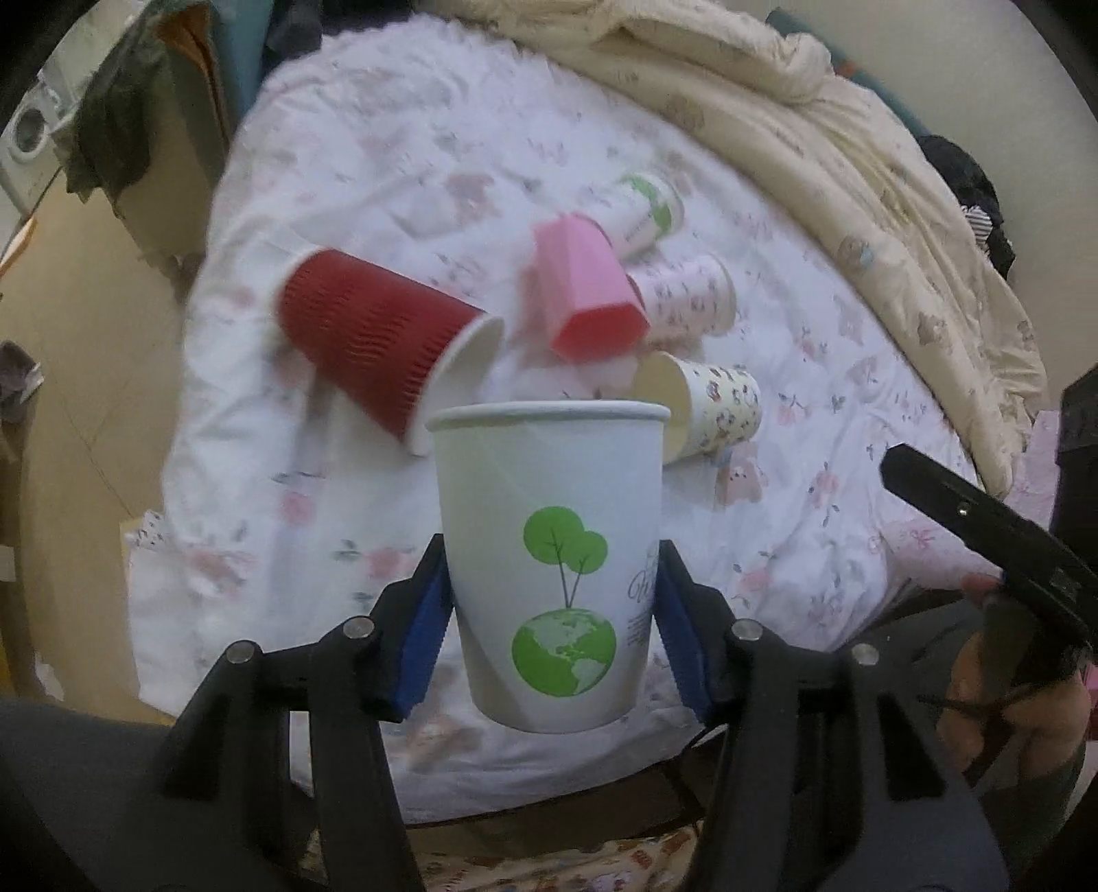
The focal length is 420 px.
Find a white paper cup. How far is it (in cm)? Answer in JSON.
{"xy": [547, 490], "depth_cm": 8.6}
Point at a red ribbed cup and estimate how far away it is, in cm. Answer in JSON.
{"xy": [371, 329], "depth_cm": 18.4}
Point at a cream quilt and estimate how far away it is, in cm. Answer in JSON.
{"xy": [836, 147], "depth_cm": 45.9}
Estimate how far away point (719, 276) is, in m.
0.267
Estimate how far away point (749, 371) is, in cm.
33.1
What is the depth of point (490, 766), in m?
0.184
